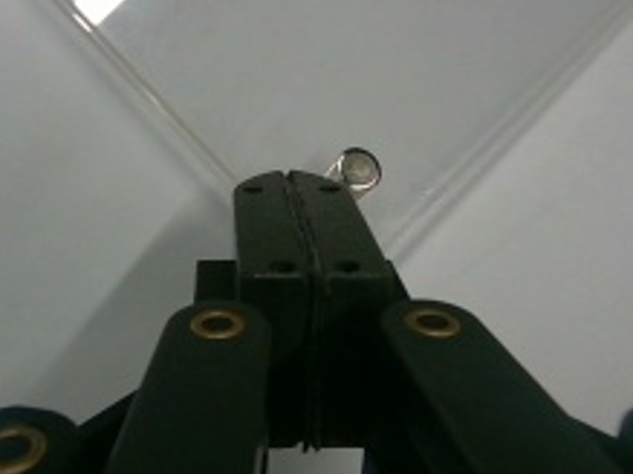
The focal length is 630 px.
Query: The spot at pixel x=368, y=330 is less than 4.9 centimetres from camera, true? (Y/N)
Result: N.
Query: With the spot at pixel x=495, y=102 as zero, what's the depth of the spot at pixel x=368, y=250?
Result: Approximately -5.5 centimetres.
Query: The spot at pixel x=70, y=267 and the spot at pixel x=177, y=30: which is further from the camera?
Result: The spot at pixel x=177, y=30.
